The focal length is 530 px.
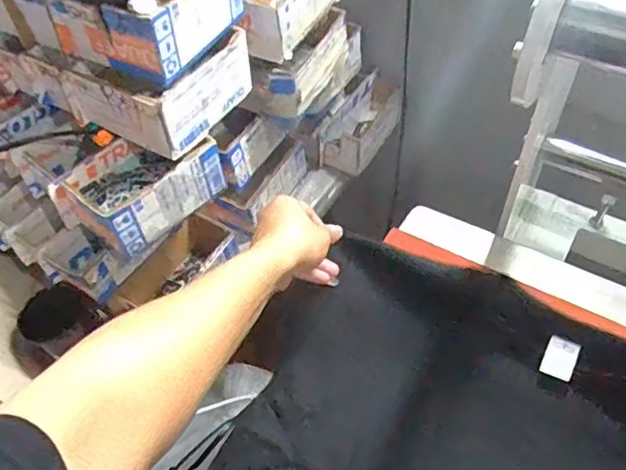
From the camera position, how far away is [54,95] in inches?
25.94

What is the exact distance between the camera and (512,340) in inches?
20.13

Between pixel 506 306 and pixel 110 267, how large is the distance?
444mm

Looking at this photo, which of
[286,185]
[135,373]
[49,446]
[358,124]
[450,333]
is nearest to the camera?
[49,446]

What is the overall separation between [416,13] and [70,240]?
22.84 inches

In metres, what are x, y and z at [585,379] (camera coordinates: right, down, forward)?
(0.243, 0.128, 0.476)

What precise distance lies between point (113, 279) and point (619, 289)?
582 mm

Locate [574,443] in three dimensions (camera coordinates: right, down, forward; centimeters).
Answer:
(22.3, 17.8, 45.6)

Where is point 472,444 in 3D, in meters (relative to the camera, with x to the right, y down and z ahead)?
(0.143, 0.188, 0.478)

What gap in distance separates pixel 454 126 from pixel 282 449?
1.923 feet

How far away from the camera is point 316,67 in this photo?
70.8 centimetres

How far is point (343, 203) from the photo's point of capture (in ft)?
3.111

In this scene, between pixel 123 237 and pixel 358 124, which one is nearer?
pixel 123 237

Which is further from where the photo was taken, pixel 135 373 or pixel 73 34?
pixel 73 34

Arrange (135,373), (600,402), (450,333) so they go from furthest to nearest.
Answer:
(450,333)
(600,402)
(135,373)

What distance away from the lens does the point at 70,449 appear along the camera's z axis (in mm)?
276

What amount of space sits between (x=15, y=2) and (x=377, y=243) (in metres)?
0.457

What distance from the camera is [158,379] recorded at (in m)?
0.328

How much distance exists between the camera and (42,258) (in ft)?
2.120

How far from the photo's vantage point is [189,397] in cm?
35.3

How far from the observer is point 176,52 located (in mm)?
533

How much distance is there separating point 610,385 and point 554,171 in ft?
1.345

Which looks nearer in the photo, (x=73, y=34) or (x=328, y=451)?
(x=328, y=451)
